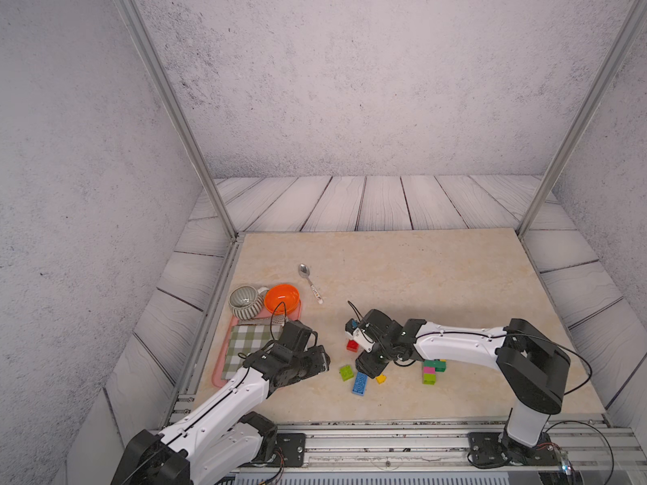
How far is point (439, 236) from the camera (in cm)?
123.7
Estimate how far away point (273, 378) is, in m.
0.586
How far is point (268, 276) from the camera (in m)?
1.108
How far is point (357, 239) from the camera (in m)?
1.221
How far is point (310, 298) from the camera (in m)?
1.036
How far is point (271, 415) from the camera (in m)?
0.803
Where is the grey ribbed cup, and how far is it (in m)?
(246, 302), 1.018 m
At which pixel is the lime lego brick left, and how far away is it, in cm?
(347, 372), 85.9 cm
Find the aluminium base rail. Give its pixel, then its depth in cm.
(388, 441), 76.9 cm
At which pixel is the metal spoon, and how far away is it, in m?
(303, 269), 1.095 m
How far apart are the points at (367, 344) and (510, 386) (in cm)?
36.3
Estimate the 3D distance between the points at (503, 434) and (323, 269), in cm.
72.6
